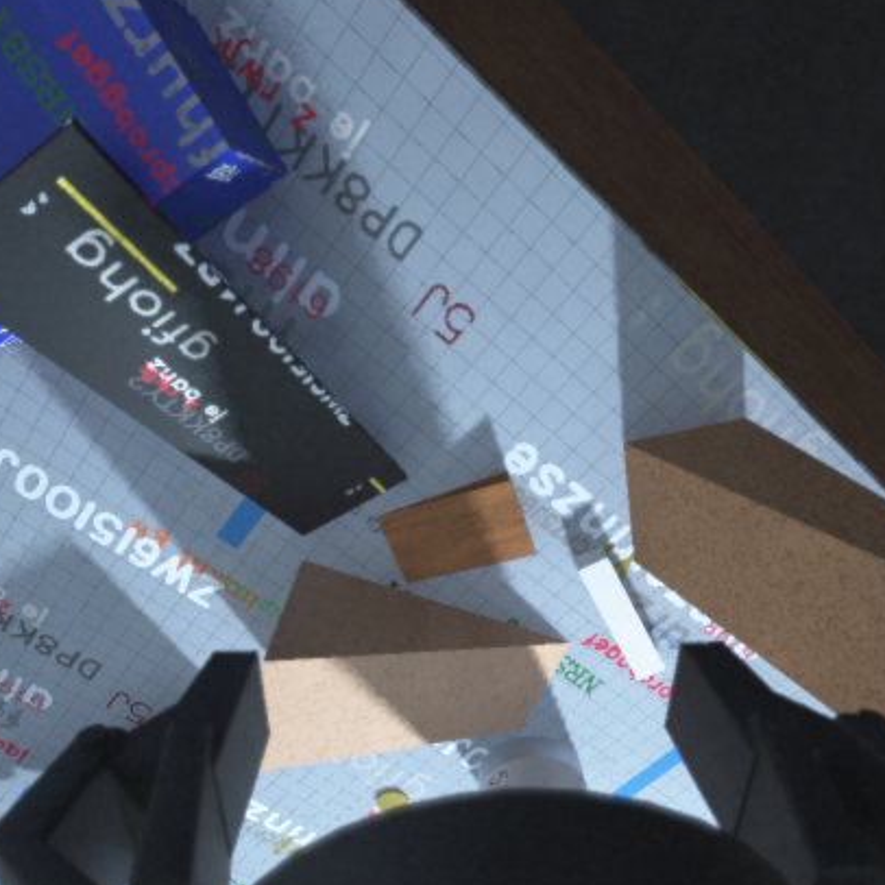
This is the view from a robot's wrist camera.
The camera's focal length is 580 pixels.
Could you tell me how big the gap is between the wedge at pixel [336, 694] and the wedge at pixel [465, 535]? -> 0.5 cm
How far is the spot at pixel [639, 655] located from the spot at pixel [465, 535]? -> 11.8 cm
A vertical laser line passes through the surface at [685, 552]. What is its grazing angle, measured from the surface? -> 16 deg
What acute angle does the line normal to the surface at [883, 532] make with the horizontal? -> 0 deg
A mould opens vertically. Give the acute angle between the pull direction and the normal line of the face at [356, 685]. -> 27 deg
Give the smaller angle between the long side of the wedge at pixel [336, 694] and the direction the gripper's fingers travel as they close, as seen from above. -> 21 deg
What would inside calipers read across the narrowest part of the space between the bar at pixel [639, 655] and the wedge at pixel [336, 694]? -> 2.3 cm
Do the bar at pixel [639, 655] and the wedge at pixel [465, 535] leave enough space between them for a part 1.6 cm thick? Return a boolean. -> true
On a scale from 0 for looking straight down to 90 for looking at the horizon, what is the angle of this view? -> 19 deg
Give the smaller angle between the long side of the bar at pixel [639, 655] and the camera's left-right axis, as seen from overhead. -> 60 deg
